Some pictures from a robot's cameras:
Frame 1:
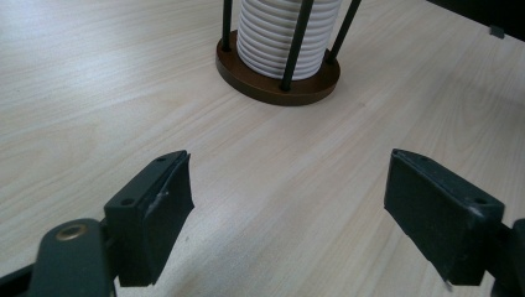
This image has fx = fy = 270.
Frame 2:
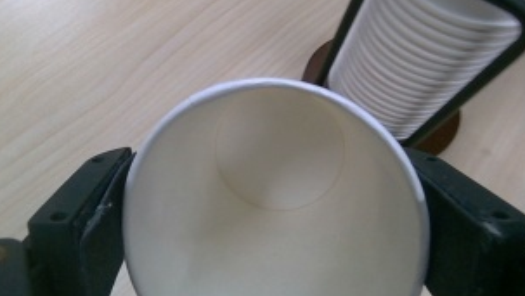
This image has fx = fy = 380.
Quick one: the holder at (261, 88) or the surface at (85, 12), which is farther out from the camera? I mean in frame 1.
the surface at (85, 12)
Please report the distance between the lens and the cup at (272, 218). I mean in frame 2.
approximately 13.2 centimeters
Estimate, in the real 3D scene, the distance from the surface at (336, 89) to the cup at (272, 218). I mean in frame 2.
approximately 13.5 centimeters
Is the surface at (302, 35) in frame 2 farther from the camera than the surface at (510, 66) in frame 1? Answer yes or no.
no
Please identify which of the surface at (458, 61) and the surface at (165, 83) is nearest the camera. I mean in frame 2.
the surface at (458, 61)
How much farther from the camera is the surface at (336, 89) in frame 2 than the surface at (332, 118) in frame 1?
3.6 centimeters
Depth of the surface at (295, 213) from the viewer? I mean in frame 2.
approximately 13.5 centimeters
